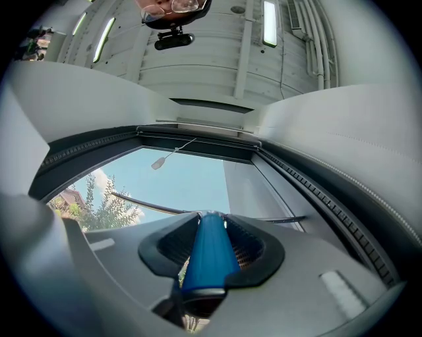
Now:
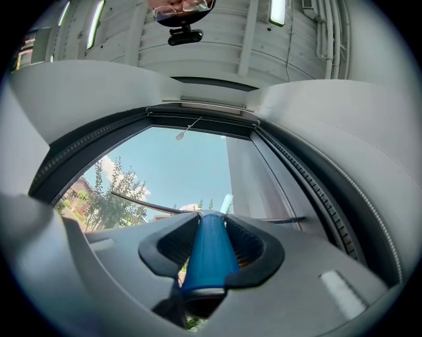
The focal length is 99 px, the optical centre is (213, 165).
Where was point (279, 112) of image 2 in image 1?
[283, 131]
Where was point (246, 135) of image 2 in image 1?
[247, 159]
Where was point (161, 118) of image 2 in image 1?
[152, 138]
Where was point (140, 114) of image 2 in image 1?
[129, 133]
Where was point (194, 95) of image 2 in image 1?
[191, 117]
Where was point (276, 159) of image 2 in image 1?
[290, 189]
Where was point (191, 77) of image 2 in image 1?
[188, 99]
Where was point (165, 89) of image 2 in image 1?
[160, 109]
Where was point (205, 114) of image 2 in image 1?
[200, 136]
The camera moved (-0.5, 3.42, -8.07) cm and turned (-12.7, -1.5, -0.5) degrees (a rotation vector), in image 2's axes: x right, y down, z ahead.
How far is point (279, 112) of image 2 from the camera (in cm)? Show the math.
Same point in image 1: (283, 131)
Lens distortion: too large to triangulate
Depth by eye: about 40.4 cm
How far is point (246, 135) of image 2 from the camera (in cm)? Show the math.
Same point in image 1: (247, 159)
Lens distortion: small
With the camera's turn undone = (247, 159) rotated by (12.7, 1.5, 0.5) degrees = (251, 136)
Parallax in x = 251 - 246 = 5 px, too small to triangulate
Depth by eye: about 58.7 cm
